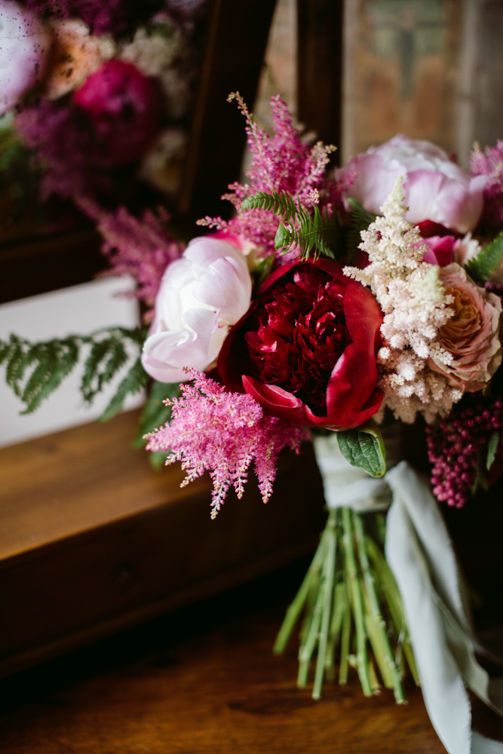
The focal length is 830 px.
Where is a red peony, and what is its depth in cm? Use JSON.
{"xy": [308, 347], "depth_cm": 48.1}
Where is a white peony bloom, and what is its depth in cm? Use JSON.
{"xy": [420, 182], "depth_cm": 53.2}
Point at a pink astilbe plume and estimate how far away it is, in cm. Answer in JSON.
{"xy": [275, 175], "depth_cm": 52.0}
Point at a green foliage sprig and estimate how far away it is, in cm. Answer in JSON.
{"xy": [312, 227], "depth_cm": 49.6}
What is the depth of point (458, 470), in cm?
55.1
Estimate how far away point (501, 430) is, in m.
0.54
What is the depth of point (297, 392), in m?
0.49
